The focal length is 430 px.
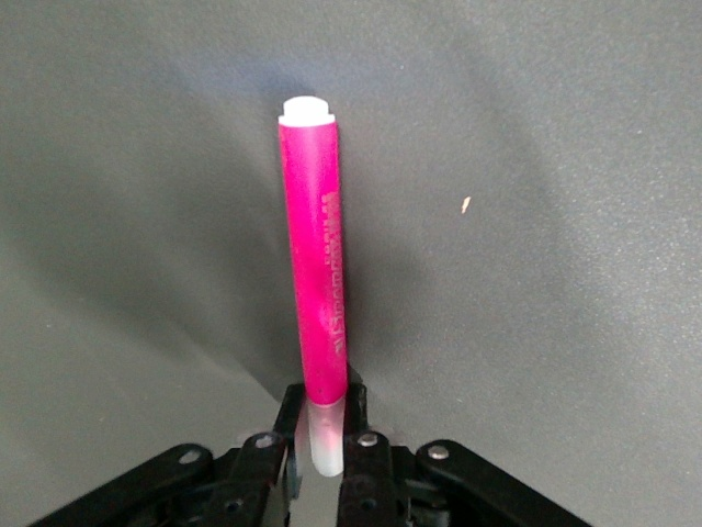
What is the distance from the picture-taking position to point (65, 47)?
0.12m

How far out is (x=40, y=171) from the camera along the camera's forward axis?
139 mm

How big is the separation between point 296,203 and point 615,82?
0.291 feet

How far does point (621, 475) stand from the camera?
16.1cm

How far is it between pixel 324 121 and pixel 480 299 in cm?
7.4

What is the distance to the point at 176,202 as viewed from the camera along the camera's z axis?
0.14m

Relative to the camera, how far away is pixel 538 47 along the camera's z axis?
0.351ft

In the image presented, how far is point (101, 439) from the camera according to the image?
0.19 meters

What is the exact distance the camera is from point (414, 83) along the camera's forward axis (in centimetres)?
11.4

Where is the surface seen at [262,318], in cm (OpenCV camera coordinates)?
(-3.3, 1.8, 15.1)

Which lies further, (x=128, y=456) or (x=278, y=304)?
(x=128, y=456)

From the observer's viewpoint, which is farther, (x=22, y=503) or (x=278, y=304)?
(x=22, y=503)

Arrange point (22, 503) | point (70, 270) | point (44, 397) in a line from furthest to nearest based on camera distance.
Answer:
point (22, 503), point (44, 397), point (70, 270)

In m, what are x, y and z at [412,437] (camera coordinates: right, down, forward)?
(0.023, 0.066, 0.166)

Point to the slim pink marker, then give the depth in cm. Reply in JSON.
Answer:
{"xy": [319, 295], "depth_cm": 12.9}

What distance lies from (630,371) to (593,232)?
0.176 ft

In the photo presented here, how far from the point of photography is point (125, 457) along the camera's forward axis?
193 millimetres

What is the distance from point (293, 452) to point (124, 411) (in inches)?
3.79
